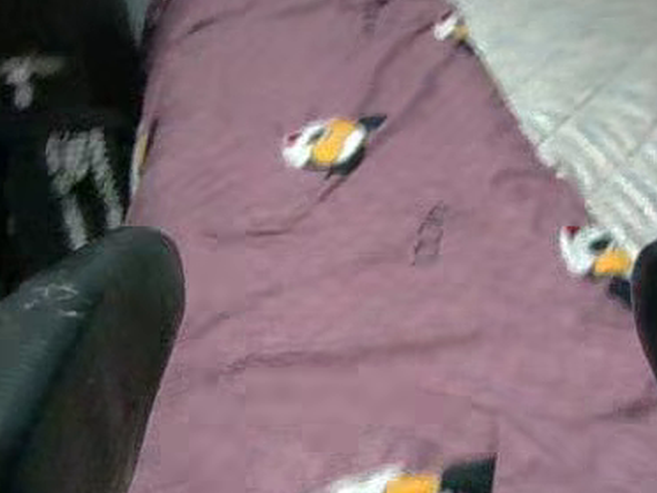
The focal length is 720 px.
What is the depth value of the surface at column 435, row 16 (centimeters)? Roughly 103.4 centimeters
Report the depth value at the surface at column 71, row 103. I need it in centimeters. Roughly 109.3 centimeters
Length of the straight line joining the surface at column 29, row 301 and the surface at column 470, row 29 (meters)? Roughly 1.077 meters
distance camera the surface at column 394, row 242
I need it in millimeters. Roughly 650 millimeters
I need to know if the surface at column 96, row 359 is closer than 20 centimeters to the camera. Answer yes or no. Yes
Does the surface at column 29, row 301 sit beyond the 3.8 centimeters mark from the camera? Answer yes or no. Yes
